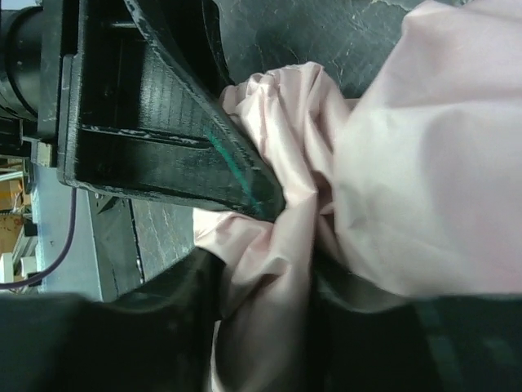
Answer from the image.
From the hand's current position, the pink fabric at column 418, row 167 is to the right.
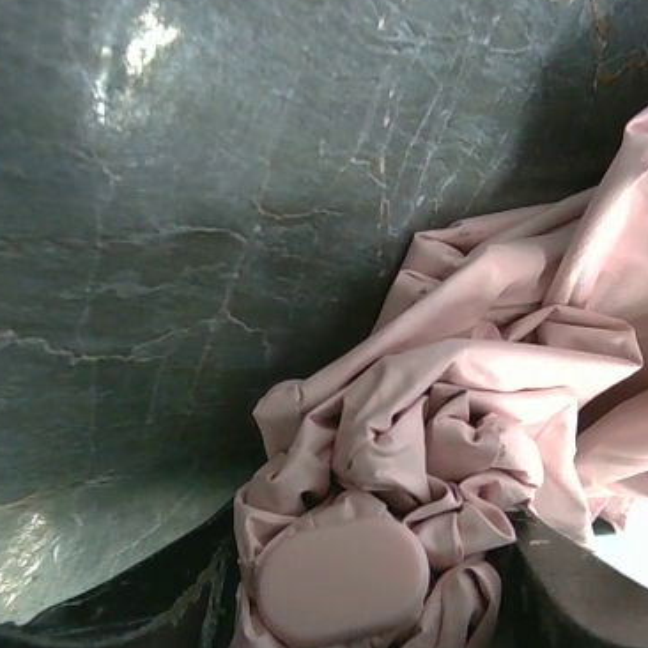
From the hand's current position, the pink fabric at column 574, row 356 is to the right.
